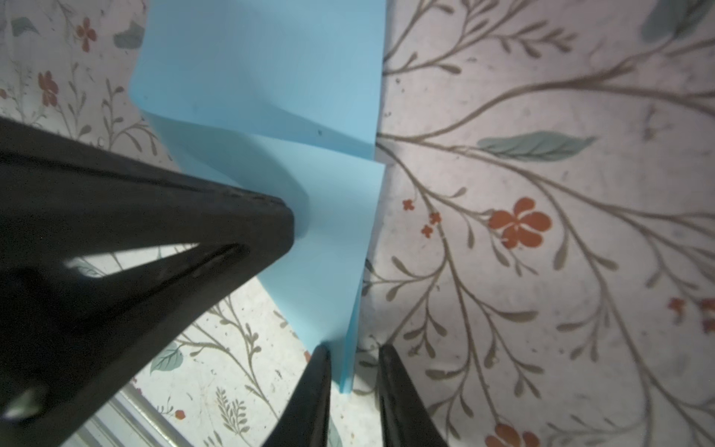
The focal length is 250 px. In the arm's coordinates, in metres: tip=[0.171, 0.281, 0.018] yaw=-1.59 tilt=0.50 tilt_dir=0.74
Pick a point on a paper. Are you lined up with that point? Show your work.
Paper: at (254, 87)
Spot straight below the gripper: (357, 353)
Offset right in the image: about -0.039 m
Offset up in the image: about 0.096 m
Image right, in the arm's axes = (cos(yaw), sin(yaw)) = (cos(-1.59), sin(-1.59)) = (-0.019, -1.000)
Image up, in the arm's axes = (-sin(yaw), cos(yaw)) = (1.000, -0.019)
Move = offset right * image right + offset up * image up = -0.039 * (-0.019, -1.000) + 0.096 * (1.000, -0.019) = (0.097, 0.037) m
Goal = tip + move = (0.171, 0.281) + (0.097, 0.037) = (0.268, 0.318) m
Length of the move = sqrt(0.097^2 + 0.037^2) = 0.104 m
Lined up (within 0.02 m)? 0.104 >= 0.02, so no
